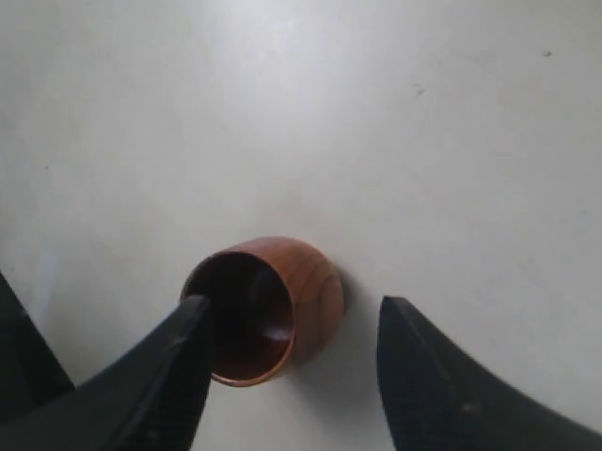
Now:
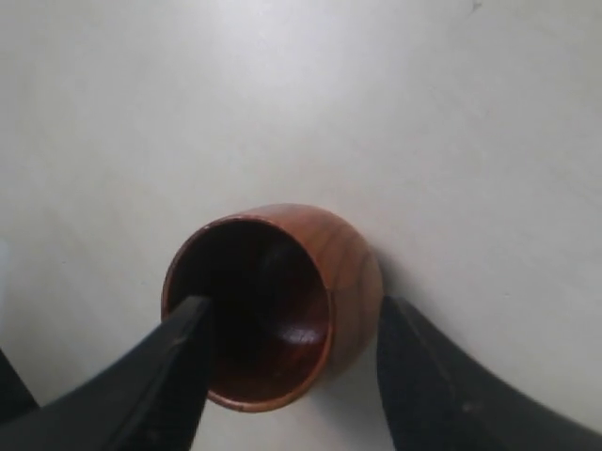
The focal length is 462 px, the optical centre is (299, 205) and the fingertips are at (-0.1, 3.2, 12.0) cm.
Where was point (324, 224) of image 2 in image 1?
[298, 254]
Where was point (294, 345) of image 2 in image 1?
[271, 341]
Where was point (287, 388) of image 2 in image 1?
[263, 370]
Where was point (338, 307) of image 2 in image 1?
[300, 315]
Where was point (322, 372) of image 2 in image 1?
[284, 359]
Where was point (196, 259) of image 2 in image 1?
[203, 280]
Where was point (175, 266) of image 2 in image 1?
[188, 286]
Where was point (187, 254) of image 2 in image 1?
[197, 277]
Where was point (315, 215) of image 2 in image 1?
[292, 247]
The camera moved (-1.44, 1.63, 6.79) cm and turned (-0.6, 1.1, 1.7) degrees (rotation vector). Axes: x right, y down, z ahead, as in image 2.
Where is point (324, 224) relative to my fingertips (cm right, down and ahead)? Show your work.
Match in image 1: (298, 254)
Lens distortion: small
Without the rotation = (298, 254) rotated by (0.6, -1.1, -1.7) degrees = (291, 249)
Disparity in x = 291 - 324 = -33 px
Pixels from centre = 291 - 299 = -8 px
Depth = (focal length * move right - pixels from centre * move ahead) / disparity = (462 * (-1.44) - (-8) * 6.79) / (-33) = (-665.28 - (-54.32)) / (-33) = -610.96 / (-33) = 18.5 cm
Right of the camera = (x - centre x) * depth / focal length = (324 - 299) * 18.5 / 462 = 1.0 cm
Down from the camera = (y - centre y) * depth / focal length = (224 - 205) * 18.5 / 462 = 0.8 cm
Offset = (right, down, depth) - fingertips = (1.0, 0.8, 18.5) - (-0.1, 3.2, 12.0) = (1.1, -2.4, 6.5) cm
Between the fingers? no
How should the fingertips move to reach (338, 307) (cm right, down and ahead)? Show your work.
Match in image 1: (300, 315)
Lens distortion: small
Without the rotation = (300, 315) rotated by (0.6, -1.1, -1.7) degrees = (294, 310)
Disparity in x = 294 - 338 = -44 px
Pixels from centre = 294 - 299 = -5 px
Depth = (focal length * move right - pixels from centre * move ahead) / disparity = (462 * (-1.44) - (-5) * 6.79) / (-44) = (-665.28 - (-33.95)) / (-44) = -631.33 / (-44) = 14.3 cm
Right of the camera = (x - centre x) * depth / focal length = (338 - 299) * 14.3 / 462 = 1.2 cm
Down from the camera = (y - centre y) * depth / focal length = (307 - 205) * 14.3 / 462 = 3.2 cm
Offset = (right, down, depth) - fingertips = (1.2, 3.2, 14.3) - (-0.1, 3.2, 12.0) = (1.3, 0.0, 2.3) cm
Between the fingers? no
